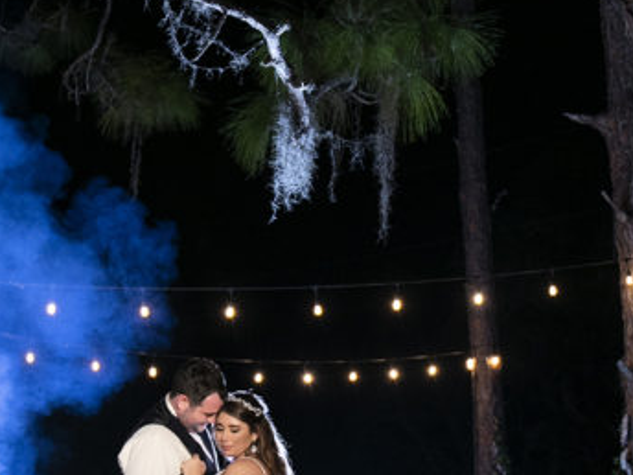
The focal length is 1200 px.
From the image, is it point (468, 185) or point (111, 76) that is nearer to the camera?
point (111, 76)

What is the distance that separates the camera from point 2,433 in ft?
58.3

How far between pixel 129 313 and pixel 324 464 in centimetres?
601

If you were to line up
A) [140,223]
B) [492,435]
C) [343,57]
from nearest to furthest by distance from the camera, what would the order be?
1. [343,57]
2. [492,435]
3. [140,223]

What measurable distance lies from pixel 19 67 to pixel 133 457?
496cm

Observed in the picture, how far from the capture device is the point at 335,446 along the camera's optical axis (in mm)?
21324

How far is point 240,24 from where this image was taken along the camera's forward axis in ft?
36.7

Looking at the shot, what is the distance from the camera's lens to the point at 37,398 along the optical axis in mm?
17983

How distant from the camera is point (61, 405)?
19.0 metres

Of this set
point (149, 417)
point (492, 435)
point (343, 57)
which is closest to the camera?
point (149, 417)

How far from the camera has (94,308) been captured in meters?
16.3

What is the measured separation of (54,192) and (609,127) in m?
9.45

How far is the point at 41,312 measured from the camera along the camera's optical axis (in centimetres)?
1496

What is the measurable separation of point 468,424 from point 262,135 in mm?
13044

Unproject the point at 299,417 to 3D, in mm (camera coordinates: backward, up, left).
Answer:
(-21266, -3197, 311)

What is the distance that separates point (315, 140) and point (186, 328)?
12764mm

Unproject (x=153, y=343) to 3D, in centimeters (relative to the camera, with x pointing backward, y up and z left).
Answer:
(-1846, -165, 253)

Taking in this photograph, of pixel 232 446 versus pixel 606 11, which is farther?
pixel 606 11

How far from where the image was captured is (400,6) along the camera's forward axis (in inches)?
286

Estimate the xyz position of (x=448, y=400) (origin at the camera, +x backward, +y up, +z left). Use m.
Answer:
(-20.17, -2.72, -2.19)

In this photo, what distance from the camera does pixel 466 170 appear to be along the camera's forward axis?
37.7 feet

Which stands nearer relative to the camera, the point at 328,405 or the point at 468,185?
the point at 468,185

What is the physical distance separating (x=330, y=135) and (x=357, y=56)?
2.41ft
